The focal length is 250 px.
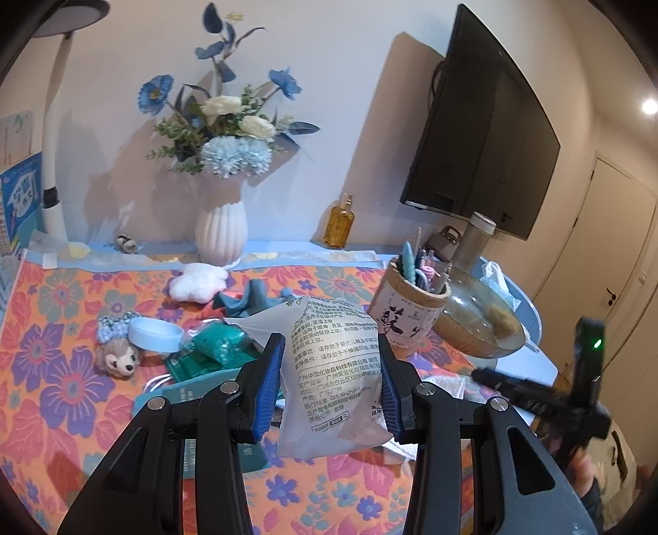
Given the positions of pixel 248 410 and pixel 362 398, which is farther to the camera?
pixel 362 398

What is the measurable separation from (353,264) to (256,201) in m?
0.242

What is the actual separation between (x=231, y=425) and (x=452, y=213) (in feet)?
2.230

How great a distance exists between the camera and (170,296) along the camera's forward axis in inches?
12.43

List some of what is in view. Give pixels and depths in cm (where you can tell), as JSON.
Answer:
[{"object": "teal drawstring bag", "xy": [189, 395]}, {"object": "white plastic pouch", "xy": [333, 354], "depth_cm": 10.3}, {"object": "green packet", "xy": [218, 345], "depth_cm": 22.0}, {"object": "floral tablecloth", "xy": [61, 395]}, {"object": "lamp pole", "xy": [51, 173]}, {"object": "pale blue ring", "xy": [154, 329]}]

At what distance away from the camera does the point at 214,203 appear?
349 mm

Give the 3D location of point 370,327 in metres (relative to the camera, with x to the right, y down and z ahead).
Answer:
(0.021, 0.026, 0.120)

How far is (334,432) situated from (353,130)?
53.1cm

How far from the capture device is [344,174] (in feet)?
1.731

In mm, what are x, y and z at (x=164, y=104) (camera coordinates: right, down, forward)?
(-227, -239, 240)

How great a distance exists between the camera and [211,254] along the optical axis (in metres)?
0.377

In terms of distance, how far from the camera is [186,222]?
44.0 centimetres

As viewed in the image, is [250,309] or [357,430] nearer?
[357,430]

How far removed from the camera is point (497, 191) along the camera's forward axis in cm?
64.0

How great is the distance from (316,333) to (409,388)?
4.7 centimetres

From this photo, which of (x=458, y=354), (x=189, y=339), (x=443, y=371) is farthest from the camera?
(x=458, y=354)

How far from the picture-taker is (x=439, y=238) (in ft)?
2.471

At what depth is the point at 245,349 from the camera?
23.9cm
